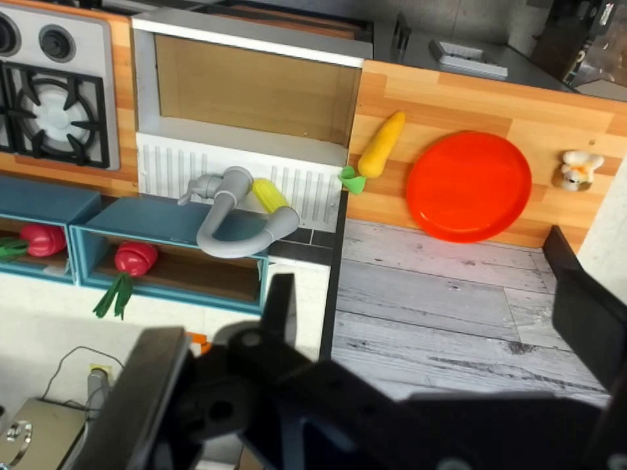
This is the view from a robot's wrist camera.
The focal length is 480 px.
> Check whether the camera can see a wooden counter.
yep
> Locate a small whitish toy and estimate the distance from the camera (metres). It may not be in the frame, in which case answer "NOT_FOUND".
(578,170), 0.665 metres
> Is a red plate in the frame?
yep
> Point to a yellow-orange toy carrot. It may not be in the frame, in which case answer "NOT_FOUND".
(382,147)
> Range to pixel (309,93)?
~0.781 metres
